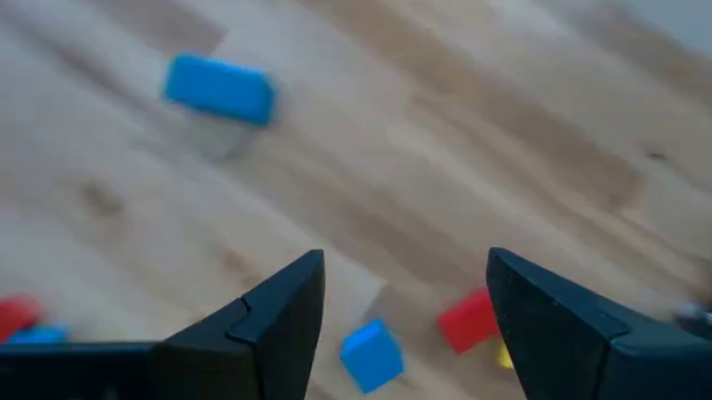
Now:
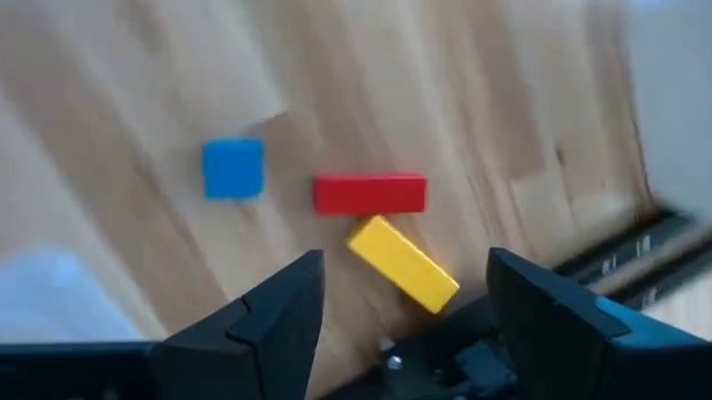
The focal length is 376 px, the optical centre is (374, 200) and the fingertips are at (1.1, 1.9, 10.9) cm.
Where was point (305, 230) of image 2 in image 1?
[459, 369]
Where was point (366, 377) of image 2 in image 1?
out of view
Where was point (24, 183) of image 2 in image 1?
out of view
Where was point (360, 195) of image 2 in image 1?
[486, 314]
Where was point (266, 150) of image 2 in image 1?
[388, 322]
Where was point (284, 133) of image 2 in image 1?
[395, 301]
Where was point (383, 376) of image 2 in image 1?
out of view
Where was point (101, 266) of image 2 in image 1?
out of view
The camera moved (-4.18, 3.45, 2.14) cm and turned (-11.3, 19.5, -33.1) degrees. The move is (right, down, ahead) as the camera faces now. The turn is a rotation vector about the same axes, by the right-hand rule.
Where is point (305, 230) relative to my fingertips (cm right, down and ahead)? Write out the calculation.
Same point in image 1: (459, 369)
Lens distortion: small
Corrected for the turn = (459, 369) rotated by (11.3, -19.5, 33.1) degrees = (254, 274)
Disparity in x = 254 - 305 = -51 px
Pixels from centre = 254 - 374 = -120 px
Depth = (focal length * move right - pixels from centre * move ahead) / disparity = (376 * (-4.18) - (-120) * 2.14) / (-51) = (-1571.68 - (-256.8)) / (-51) = -1314.88 / (-51) = 25.8 cm
Right of the camera = (x - centre x) * depth / focal length = (305 - 374) * 25.8 / 376 = -4.7 cm
Down from the camera = (y - centre y) * depth / focal length = (230 - 200) * 25.8 / 376 = 2.1 cm
From the fingertips = (right, down, depth) - fingertips = (-4.7, 2.1, 25.8) - (1.1, 1.9, 10.9) = (-5.8, 0.2, 14.9) cm
Between the fingers? no
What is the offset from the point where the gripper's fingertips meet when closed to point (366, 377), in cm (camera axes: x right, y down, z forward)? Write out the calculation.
Same point in image 1: out of view, so can't triangulate
Depth: about 29.4 cm
Right of the camera = (x - centre x) * depth / focal length = (366 - 374) * 29.4 / 376 = -0.6 cm
Down from the camera = (y - centre y) * depth / focal length = (377 - 200) * 29.4 / 376 = 13.8 cm
From the fingertips = (right, down, depth) - fingertips = (-0.6, 13.8, 29.4) - (1.1, 1.9, 10.9) = (-1.7, 11.9, 18.5) cm
Between the fingers? no
